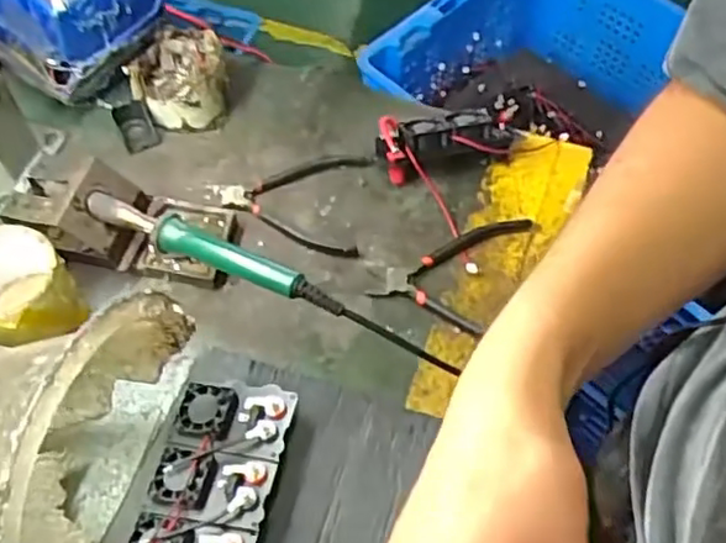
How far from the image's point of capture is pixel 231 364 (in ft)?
2.018

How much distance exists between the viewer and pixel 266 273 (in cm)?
56.8

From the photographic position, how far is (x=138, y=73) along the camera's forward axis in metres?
0.709

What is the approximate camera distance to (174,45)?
747 mm

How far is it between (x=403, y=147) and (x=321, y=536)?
1.131ft

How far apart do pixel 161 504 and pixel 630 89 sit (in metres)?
0.933

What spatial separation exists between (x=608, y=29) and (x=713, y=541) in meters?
0.932

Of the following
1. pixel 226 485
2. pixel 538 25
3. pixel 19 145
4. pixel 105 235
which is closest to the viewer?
pixel 226 485

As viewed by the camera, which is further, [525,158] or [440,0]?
[440,0]

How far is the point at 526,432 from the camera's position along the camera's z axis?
29.5cm

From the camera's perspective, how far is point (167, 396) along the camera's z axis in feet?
1.987

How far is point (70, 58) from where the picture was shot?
2.246ft

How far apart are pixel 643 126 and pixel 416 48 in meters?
0.678

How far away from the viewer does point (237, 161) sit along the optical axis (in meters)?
0.721

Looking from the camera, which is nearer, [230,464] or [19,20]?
[230,464]

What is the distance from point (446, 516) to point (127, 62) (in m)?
0.579

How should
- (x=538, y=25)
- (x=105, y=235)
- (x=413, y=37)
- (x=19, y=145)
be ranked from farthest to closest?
1. (x=538, y=25)
2. (x=413, y=37)
3. (x=19, y=145)
4. (x=105, y=235)

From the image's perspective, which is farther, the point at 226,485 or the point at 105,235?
the point at 105,235

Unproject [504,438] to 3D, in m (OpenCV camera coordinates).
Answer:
(0.055, 0.065, 0.296)

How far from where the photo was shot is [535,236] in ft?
2.248

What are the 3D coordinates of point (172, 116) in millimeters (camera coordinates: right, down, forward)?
(-180, -146, 723)

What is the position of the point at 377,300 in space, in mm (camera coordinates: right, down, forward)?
(12, 25, 650)

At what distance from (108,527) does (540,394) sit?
37.8 cm
